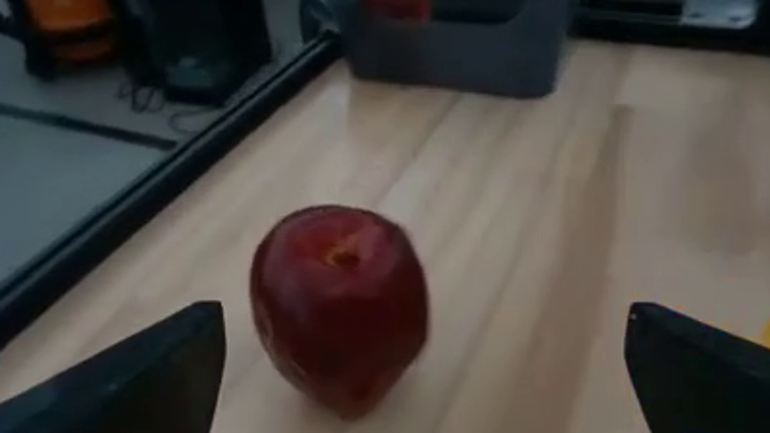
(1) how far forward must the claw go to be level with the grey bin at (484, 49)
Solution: Roughly 15.0 in.
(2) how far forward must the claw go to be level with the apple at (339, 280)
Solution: Roughly 4.2 in.
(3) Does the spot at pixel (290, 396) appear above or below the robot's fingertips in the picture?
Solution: Below.
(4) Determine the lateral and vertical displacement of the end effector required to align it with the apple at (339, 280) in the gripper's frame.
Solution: Left: 1.0 in / down: 1.5 in.
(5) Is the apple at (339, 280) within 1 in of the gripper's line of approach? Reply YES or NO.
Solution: NO.
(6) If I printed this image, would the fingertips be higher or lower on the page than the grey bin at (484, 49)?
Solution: Lower.
